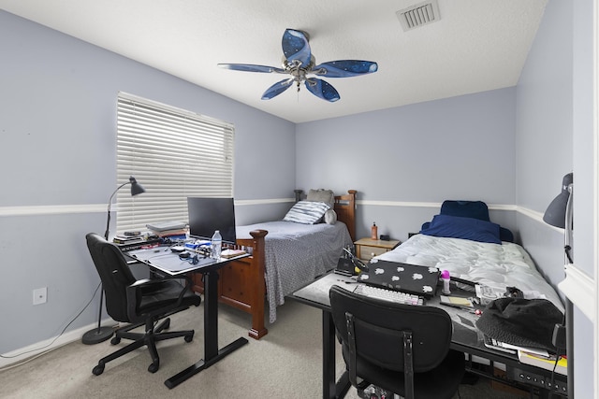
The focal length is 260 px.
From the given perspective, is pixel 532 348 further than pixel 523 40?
No

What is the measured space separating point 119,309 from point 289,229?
1994 mm

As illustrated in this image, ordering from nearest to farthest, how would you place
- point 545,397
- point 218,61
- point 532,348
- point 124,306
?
point 532,348
point 545,397
point 124,306
point 218,61

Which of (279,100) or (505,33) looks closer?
(505,33)

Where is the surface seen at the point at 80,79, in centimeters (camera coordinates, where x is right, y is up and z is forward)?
(-188, 102, 221)

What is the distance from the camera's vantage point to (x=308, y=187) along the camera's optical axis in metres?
4.70

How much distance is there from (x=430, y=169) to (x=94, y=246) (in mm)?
3788

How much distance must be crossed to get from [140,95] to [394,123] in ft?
10.7

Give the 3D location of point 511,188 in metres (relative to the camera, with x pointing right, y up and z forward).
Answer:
(2.57, 0.14, 3.13)

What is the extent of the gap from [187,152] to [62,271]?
1.64m

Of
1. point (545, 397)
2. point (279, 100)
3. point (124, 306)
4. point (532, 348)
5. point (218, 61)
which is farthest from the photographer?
point (279, 100)

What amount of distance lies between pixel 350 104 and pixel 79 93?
3.07 metres

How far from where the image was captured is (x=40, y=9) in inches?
72.6

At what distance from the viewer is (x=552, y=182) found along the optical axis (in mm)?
1665

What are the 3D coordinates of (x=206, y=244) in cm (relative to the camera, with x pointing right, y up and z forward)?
(-83, -40, 230)

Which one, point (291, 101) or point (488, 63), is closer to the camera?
point (488, 63)

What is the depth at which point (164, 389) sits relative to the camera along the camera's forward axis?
1.64 meters

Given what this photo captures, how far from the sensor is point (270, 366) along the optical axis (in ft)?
6.09

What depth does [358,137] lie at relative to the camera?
4.17 meters

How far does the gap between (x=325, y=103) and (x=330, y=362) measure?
126 inches

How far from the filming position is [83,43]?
87.7 inches

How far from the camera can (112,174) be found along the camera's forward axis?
2.42 m

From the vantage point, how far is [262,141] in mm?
4070
